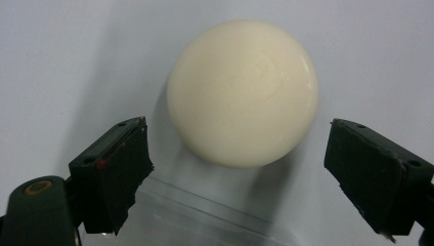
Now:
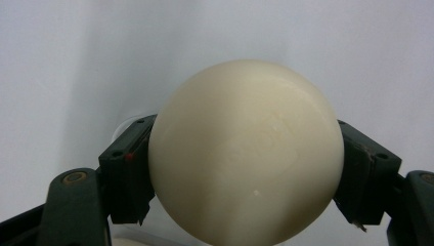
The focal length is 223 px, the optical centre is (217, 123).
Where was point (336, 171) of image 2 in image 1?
moved
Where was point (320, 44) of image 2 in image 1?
[329, 99]
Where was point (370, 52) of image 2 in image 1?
[388, 112]
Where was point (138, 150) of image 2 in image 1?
on the gripper
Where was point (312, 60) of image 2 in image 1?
[319, 118]
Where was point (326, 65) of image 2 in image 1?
hidden
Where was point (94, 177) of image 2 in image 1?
on the gripper
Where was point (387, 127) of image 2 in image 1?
hidden
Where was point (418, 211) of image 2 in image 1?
on the gripper
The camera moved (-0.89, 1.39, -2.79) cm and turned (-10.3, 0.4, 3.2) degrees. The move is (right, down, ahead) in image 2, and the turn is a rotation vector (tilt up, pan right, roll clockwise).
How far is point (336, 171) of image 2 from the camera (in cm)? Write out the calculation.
Same point in image 1: it moved, so can't triangulate
Depth by eye ≈ 7.2 cm
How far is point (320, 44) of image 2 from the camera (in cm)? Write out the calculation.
Same point in image 1: (329, 99)
Lens distortion: small
Corrected for the turn = (329, 99) rotated by (10.3, -0.4, -3.2) degrees = (329, 51)
Parallax in x = 329 - 320 = 9 px, too small to triangulate
Depth by eye ≈ 14.7 cm
